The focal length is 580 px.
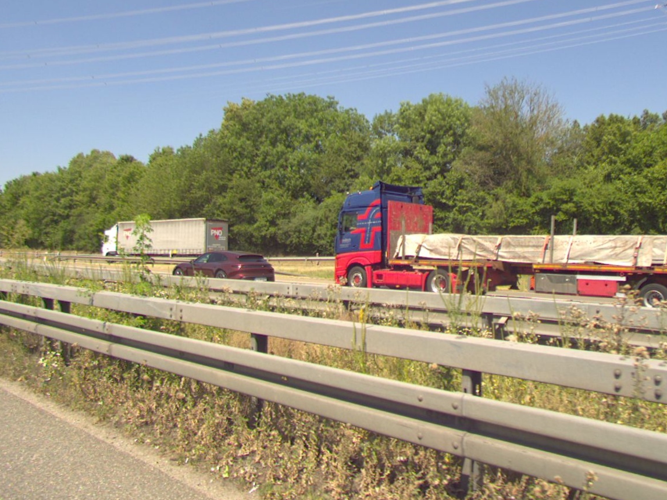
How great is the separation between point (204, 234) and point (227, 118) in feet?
71.7

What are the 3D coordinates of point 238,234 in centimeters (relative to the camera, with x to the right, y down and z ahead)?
(-850, -143, 5375)

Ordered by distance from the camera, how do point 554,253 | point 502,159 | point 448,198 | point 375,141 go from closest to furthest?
point 554,253
point 448,198
point 502,159
point 375,141

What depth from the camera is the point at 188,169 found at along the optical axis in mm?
67650

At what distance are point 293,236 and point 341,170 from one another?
28.9 feet

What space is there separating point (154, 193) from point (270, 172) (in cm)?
1608

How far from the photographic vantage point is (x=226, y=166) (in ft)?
213

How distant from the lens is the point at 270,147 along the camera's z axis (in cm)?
6501

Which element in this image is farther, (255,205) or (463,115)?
(255,205)

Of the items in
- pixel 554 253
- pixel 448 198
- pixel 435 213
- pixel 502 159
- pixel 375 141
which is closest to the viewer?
pixel 554 253

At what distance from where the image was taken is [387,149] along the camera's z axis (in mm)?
54025

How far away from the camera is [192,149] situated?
6937 cm

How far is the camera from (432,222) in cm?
1982

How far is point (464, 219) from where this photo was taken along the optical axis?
65.9ft

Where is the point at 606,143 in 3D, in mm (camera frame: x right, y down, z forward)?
(20445, -7741, 41461)

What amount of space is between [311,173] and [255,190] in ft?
20.9

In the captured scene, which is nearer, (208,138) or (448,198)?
(448,198)

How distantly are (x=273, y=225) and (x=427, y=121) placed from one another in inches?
782

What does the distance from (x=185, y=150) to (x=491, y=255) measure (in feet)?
186

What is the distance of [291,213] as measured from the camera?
202ft

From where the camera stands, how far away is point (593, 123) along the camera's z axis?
45.5 meters

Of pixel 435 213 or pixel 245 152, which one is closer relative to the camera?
pixel 435 213

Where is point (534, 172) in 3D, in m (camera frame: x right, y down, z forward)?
(15.80, -5.91, 44.21)
